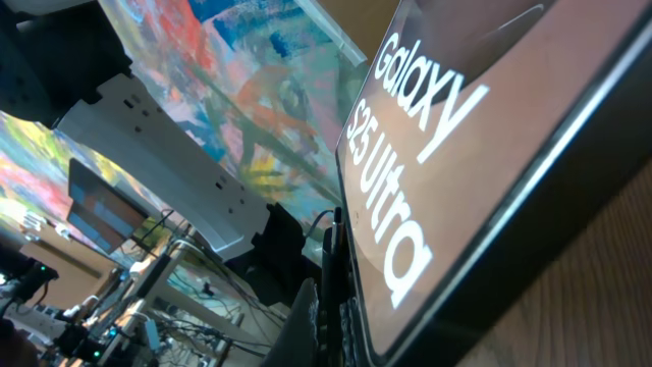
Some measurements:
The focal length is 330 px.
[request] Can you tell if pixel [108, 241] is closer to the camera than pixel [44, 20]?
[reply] no
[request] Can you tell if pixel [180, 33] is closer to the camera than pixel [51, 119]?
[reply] no
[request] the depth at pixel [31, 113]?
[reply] approximately 24.2 cm
